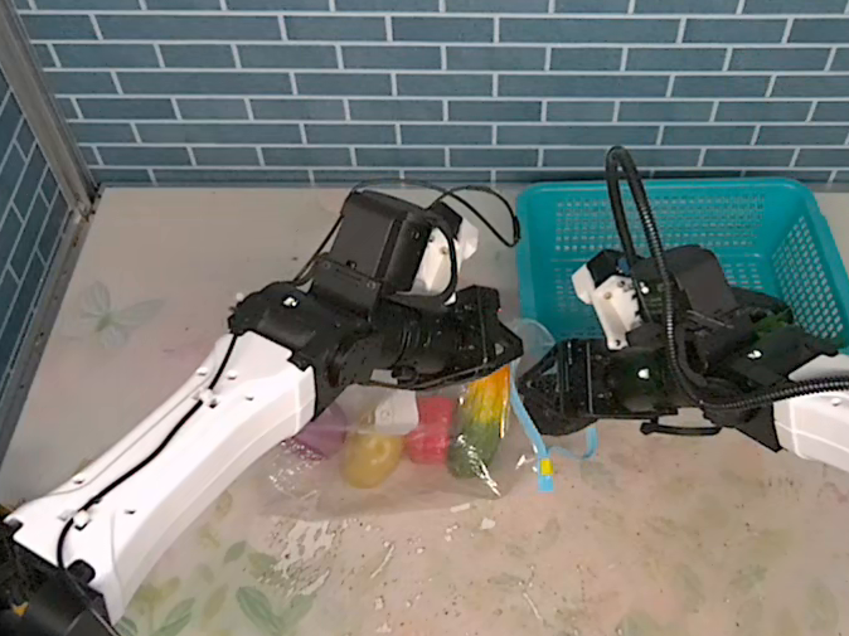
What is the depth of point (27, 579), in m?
0.462
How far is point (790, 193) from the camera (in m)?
1.093
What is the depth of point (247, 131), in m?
1.197
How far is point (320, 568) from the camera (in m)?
0.907
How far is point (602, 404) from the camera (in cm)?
77.8
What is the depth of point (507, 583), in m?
0.897
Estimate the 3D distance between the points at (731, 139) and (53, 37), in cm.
84.2
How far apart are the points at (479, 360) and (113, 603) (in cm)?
31.9
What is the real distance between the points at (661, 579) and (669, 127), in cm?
57.3
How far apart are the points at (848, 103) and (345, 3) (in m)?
0.633
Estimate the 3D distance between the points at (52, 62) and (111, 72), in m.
0.067
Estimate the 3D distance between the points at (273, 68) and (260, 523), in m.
0.533
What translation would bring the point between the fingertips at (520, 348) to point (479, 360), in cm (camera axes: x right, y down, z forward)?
-3.5, 0.1, -10.5
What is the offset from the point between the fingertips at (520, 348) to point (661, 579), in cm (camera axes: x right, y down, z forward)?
14.1, 23.5, 9.8
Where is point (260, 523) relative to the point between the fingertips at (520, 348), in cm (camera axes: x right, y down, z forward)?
-25.8, 18.7, 12.5
